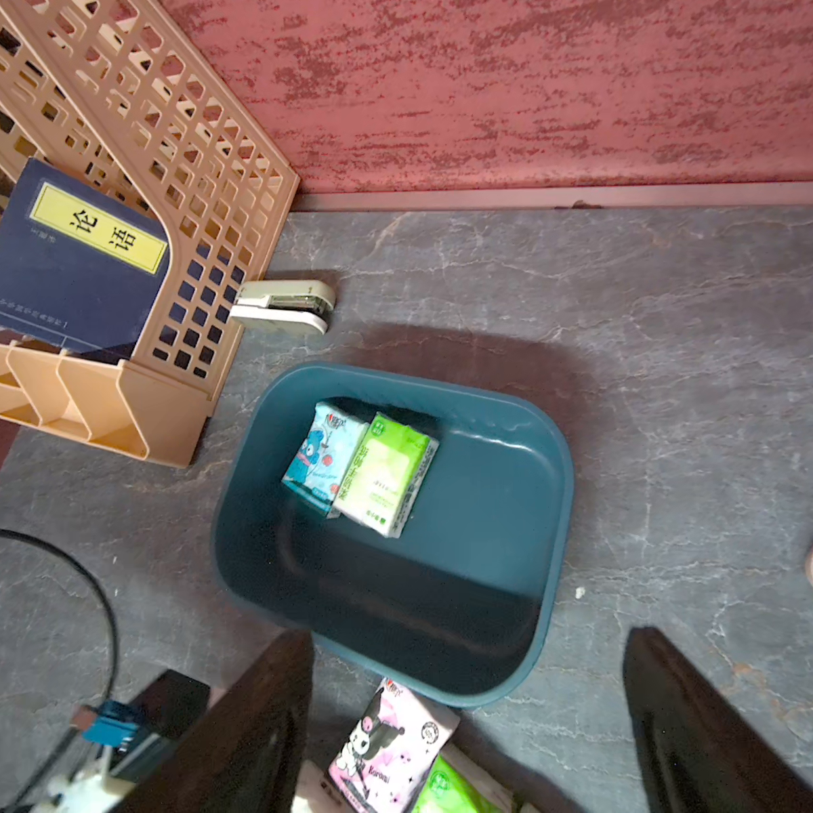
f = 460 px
> How far apart are the fingertips and the green packet at (395, 452)?
0.246 m
> From the tips of the fingers, how far is it to the dark teal storage box at (431, 605)?
0.244 m
